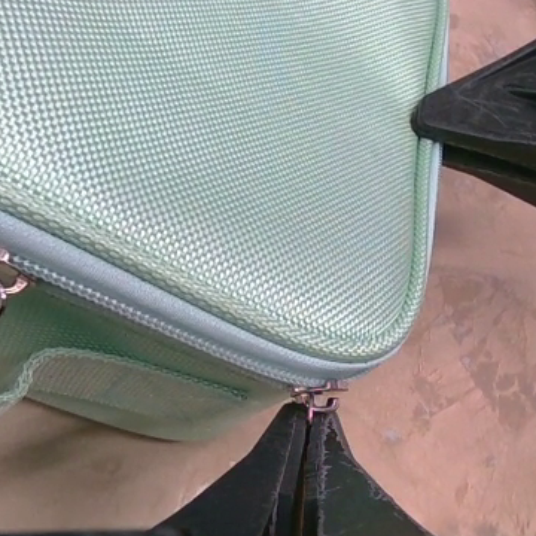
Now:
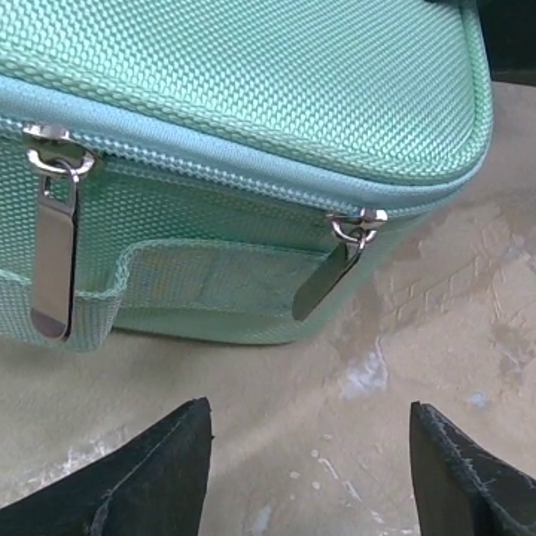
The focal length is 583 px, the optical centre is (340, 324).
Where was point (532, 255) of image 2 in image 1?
[456, 325]
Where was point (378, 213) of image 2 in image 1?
moved
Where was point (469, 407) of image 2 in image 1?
[383, 439]
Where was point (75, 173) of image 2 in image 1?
moved
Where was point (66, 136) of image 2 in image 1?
moved
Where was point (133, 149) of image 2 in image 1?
moved
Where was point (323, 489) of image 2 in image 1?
hidden
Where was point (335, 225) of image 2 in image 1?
moved
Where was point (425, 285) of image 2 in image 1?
hidden
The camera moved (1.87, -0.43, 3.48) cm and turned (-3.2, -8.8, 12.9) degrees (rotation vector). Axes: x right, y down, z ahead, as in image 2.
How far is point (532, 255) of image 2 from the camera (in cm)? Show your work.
Match in image 1: (456, 325)
Lens distortion: small
Without the rotation = (456, 325) rotated by (3.2, 8.8, -12.9) degrees = (546, 254)
Parallax in x = 546 - 532 = 14 px
Pixels from centre = 546 - 340 = 206 px
Depth = (focal length * move right - pixels from centre * move ahead) / parallax = (583 * 1.87 - 206 * 3.48) / 14 = (1090.21 - 716.88) / 14 = 373.33 / 14 = 26.7 cm
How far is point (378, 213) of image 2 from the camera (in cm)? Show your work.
Match in image 1: it moved, so can't triangulate
Depth by eye: about 12.2 cm
